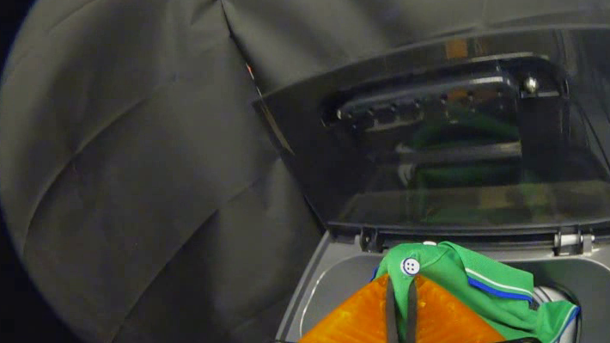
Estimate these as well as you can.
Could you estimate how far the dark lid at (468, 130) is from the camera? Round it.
~18 cm
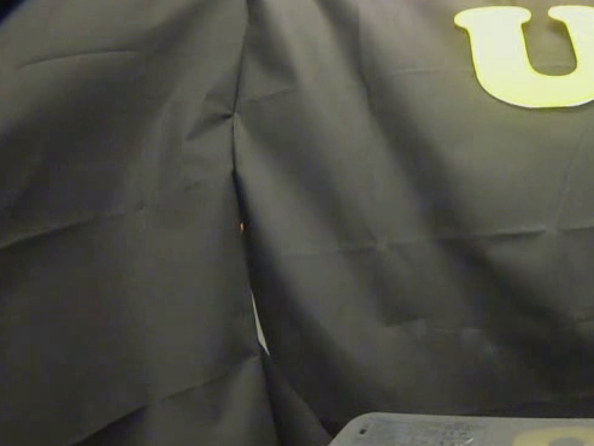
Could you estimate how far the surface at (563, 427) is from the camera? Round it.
~23 cm
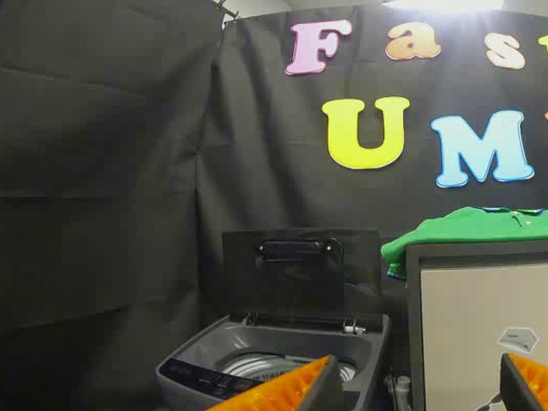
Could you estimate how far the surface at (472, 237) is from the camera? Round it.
~32 cm
